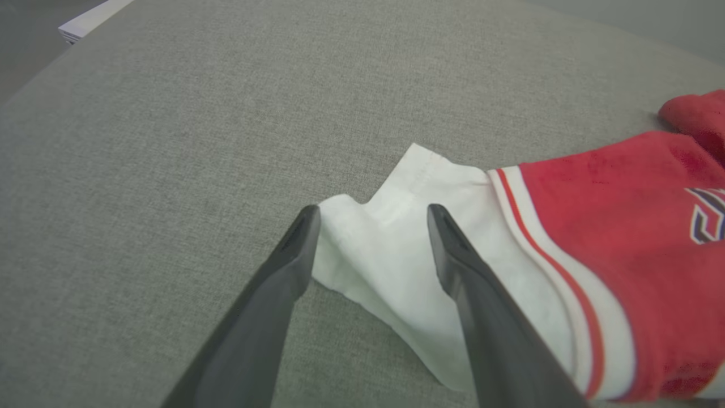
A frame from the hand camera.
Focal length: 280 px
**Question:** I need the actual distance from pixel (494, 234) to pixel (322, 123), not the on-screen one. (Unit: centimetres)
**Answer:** 11.5 centimetres

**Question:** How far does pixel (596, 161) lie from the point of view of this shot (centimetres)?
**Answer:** 15.6 centimetres

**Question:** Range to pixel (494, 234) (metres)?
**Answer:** 0.133 metres

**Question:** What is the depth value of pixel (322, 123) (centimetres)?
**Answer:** 17.0 centimetres

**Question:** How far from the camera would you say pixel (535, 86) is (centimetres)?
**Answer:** 20.2 centimetres

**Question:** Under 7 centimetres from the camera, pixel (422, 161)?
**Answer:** No

